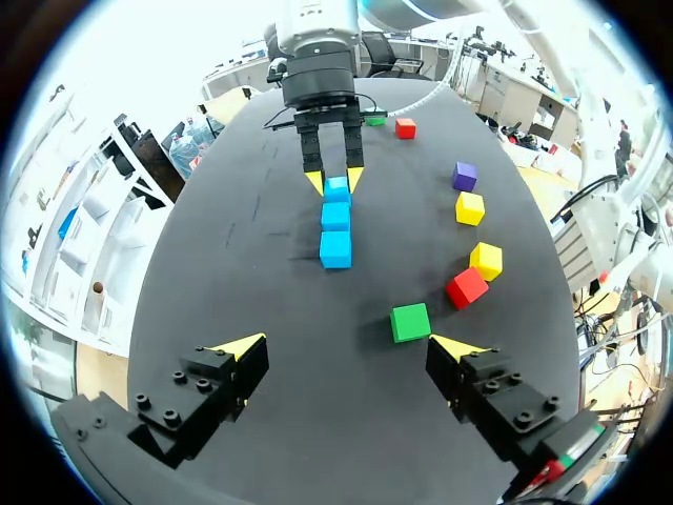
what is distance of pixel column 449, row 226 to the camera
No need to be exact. 10 in
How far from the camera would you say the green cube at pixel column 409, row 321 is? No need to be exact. 7 in
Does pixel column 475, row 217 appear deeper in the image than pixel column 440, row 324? Yes
